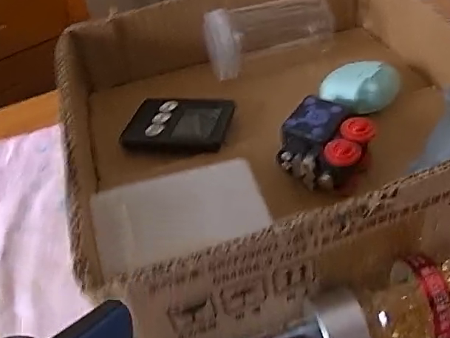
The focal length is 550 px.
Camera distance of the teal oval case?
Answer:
The image puts the teal oval case at a depth of 34.9 cm.
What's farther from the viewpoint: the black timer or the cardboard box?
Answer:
Looking at the black timer and the cardboard box, the one further back is the black timer.
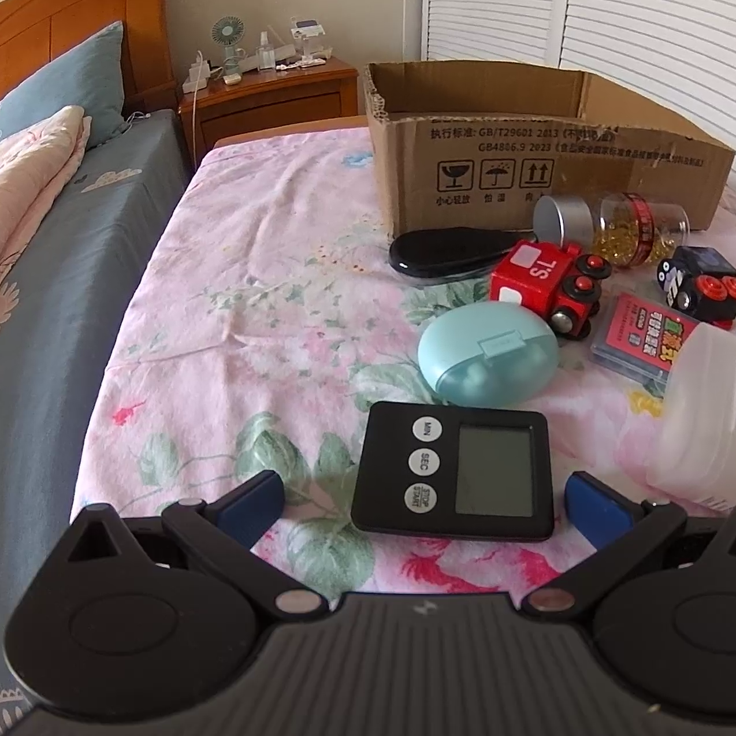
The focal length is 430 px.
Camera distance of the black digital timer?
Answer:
The image puts the black digital timer at a depth of 14.6 cm.
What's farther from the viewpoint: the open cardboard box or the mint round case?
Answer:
Looking at the open cardboard box and the mint round case, the one further back is the open cardboard box.
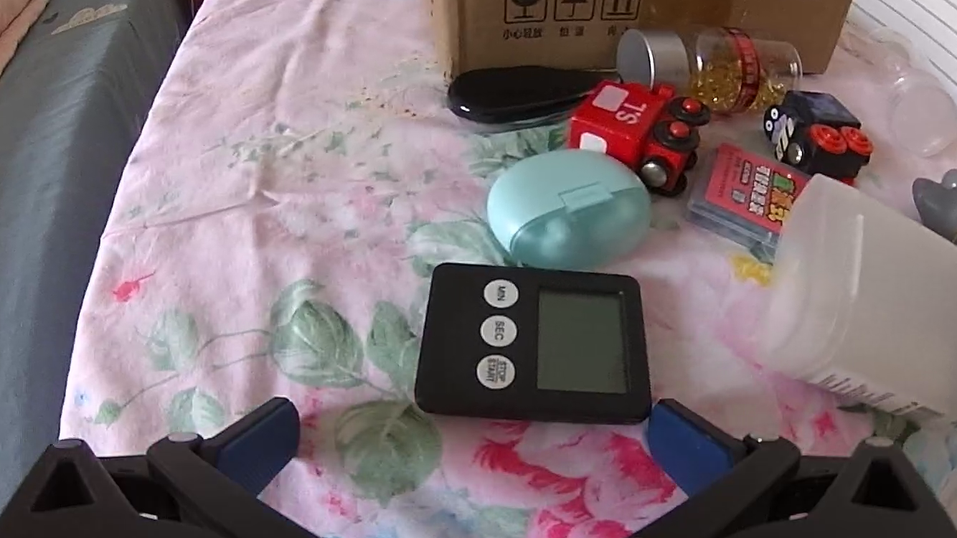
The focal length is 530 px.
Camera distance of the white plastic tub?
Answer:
The image puts the white plastic tub at a depth of 12.4 cm.
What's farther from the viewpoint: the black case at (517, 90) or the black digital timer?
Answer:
Looking at the black case at (517, 90) and the black digital timer, the one further back is the black case.
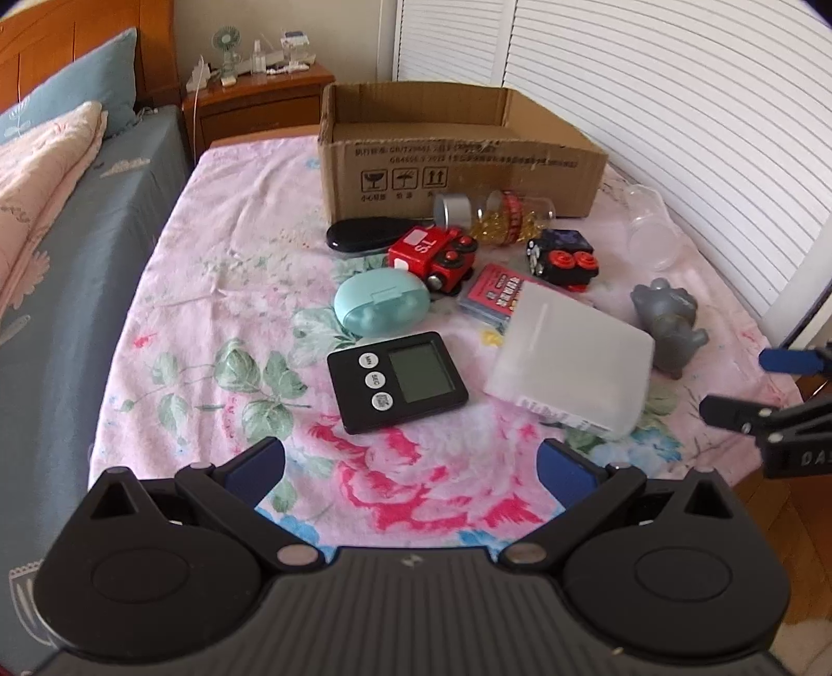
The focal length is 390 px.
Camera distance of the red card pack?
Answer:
The image puts the red card pack at a depth of 25.3 cm.
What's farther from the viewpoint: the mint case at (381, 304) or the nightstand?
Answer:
Looking at the mint case at (381, 304) and the nightstand, the one further back is the nightstand.
